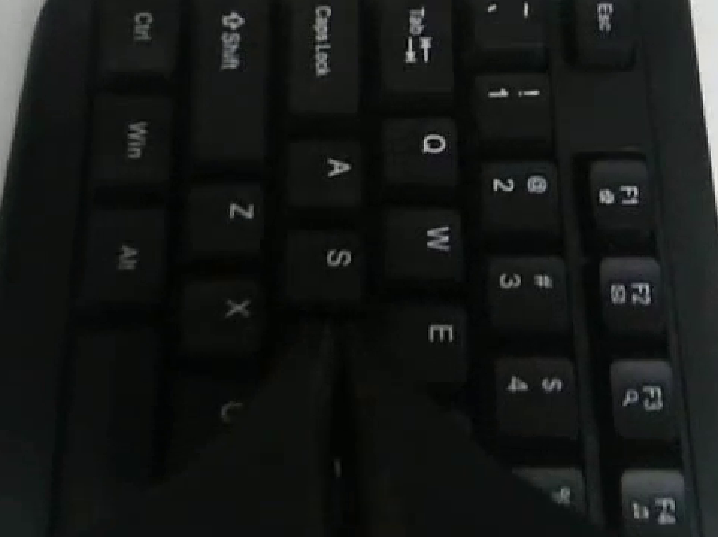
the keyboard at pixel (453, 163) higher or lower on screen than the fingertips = Higher
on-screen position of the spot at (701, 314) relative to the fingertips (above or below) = Above
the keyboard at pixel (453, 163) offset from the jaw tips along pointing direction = 0.037 metres
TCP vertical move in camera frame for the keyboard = Up
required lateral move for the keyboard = Right
